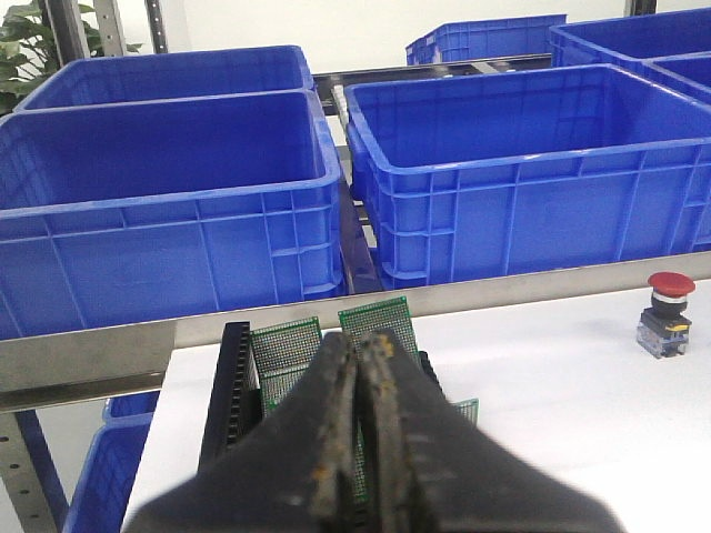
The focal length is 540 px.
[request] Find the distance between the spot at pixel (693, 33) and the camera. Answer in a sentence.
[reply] The depth is 116.5 centimetres.
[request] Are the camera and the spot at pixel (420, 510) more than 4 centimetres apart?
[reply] Yep.
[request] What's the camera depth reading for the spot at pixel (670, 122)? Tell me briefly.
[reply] Roughly 72.7 centimetres from the viewpoint.
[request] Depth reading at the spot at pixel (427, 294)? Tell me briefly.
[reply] About 62.2 centimetres from the camera.
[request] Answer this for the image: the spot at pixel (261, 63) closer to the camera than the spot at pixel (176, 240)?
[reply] Nope.
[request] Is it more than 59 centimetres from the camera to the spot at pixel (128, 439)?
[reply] Yep.
